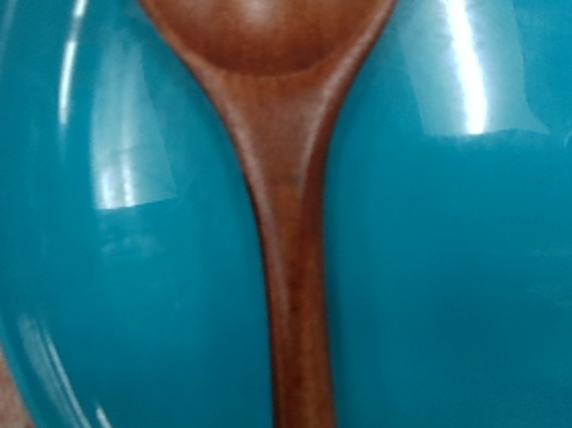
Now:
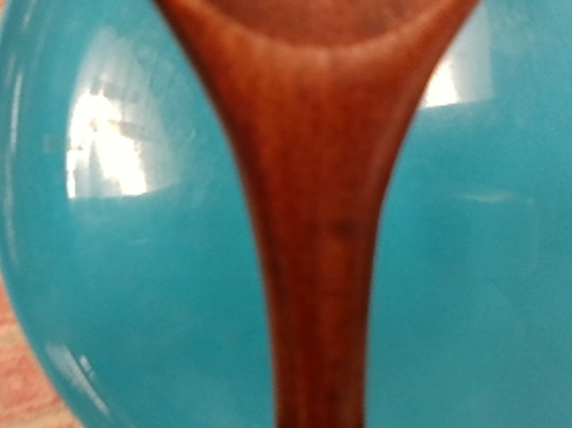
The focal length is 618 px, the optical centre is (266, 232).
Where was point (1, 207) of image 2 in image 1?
out of view
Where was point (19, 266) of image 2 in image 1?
[8, 214]
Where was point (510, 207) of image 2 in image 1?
out of view
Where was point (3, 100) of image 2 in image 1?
out of view
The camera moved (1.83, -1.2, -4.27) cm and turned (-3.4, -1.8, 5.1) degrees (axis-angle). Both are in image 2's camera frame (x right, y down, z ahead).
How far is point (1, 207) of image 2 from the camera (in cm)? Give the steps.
Same point in image 1: out of view, so can't triangulate
Depth by eye ≈ 13.1 cm
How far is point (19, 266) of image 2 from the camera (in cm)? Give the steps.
Same point in image 1: (8, 214)
Lens distortion: small
Corrected for the turn = (8, 214) rotated by (3.4, 1.8, -5.1) degrees = (28, 200)
Disparity in y = 200 − 266 = -66 px
Pixels from centre = 200 − 232 = -32 px
Depth = (focal length × move down − pixels from centre × move ahead) ÷ disparity = (618 × (-1.2) − (-32) × (-4.27)) ÷ (-66) = (-741.6 − 136.64) ÷ (-66) = -878.24 ÷ (-66) = 13.3 cm
